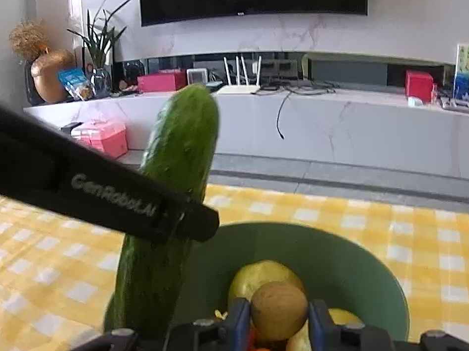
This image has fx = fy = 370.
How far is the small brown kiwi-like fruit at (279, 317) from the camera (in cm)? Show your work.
Real size ≈ 2.3 cm
Endpoints: (279, 281), (279, 340)
Size in pixels = 340 − 281 = 59 px
Depth = focal length × real size / size in pixels = 370 × 2.3 / 59 = 14.4 cm
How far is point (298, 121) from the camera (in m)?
1.64
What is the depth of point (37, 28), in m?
1.88
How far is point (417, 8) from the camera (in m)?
1.45
